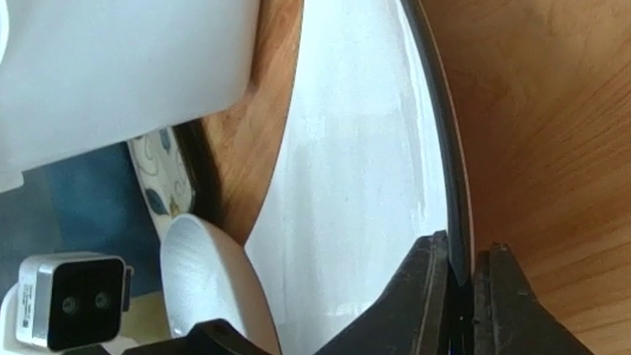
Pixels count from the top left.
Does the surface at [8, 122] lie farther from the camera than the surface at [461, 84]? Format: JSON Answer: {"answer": true}
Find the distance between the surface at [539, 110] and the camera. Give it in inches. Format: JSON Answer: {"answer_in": 8.0}
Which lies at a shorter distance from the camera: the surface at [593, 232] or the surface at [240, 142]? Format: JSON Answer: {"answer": "surface at [593, 232]"}
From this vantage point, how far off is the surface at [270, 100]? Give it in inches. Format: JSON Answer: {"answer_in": 16.4}
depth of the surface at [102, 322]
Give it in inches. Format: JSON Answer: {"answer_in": 15.4}
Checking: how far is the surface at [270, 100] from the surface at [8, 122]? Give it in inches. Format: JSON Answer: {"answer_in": 4.8}
